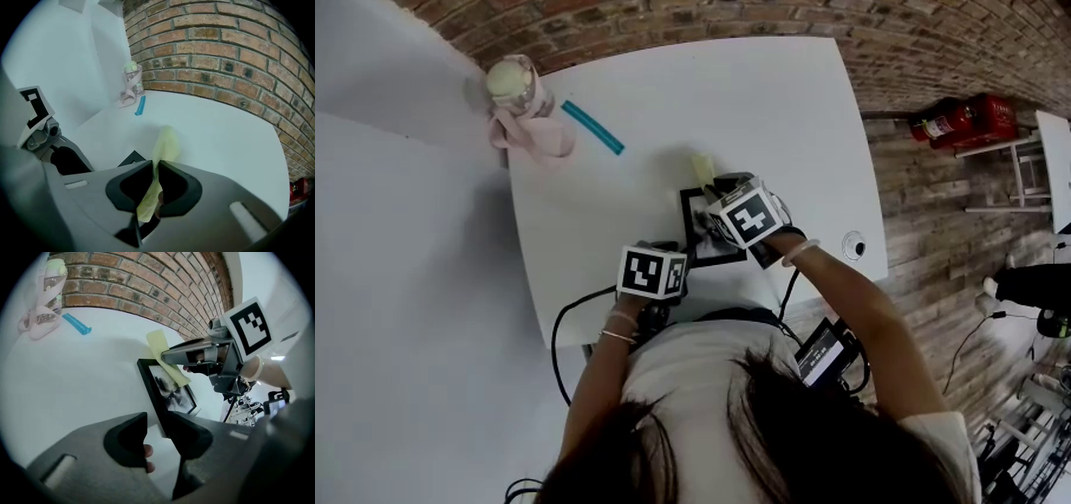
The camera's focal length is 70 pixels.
Please report the distance between the lens and point 138,157. A rough figure will do. Use a full sentence.
Answer:
Point 138,157 is at a depth of 128 millimetres.
Between point 170,115 and point 176,169, what's the distance? A rough figure will do. Use a full sentence.
Answer:
The Euclidean distance from point 170,115 to point 176,169 measures 170 millimetres.
How much distance separates the camera from point 176,169? A rough figure will do. Use a full sentence.
Answer:
The range from the camera to point 176,169 is 75 millimetres.
Which is the more faraway one, point 156,83 or point 206,91? Use a full sentence.
Answer:
In this photo, of point 156,83 and point 206,91, the more distant one is point 156,83.
